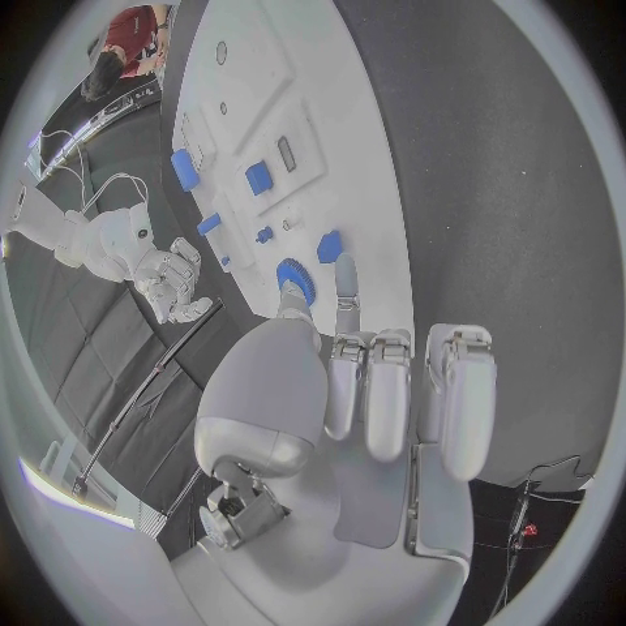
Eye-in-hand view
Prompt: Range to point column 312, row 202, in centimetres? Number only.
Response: 15.0

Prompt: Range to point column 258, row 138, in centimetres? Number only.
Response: 14.0

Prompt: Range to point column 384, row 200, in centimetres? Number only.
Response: 11.1

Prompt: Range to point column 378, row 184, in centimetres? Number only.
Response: 10.7

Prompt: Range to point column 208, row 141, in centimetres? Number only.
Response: 17.0

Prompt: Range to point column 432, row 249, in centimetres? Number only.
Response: 11.0

